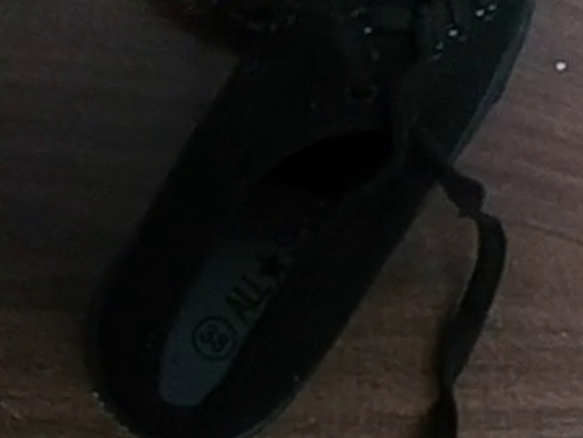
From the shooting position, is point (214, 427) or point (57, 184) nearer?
point (214, 427)

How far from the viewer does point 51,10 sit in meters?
0.220

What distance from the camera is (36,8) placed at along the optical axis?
219mm

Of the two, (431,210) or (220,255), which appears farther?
(431,210)

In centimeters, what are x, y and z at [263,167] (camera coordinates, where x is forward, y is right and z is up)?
(18.5, -0.8, 1.5)

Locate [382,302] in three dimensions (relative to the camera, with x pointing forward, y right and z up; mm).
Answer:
(224, 31, -29)

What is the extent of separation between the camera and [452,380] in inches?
8.77

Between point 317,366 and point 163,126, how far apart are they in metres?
0.096

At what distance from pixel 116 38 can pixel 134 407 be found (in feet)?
0.417

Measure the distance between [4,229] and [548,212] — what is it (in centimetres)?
20.5

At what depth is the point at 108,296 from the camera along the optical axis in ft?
0.632

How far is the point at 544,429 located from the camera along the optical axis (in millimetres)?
229

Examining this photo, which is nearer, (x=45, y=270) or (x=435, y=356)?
(x=45, y=270)

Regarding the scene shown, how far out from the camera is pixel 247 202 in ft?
0.603

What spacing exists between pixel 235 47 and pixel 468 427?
16.1cm

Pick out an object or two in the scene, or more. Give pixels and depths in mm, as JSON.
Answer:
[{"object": "all-black low-top sneaker", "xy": [286, 190], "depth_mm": 186}]

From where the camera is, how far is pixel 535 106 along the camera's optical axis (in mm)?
271

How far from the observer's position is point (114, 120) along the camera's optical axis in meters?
0.215
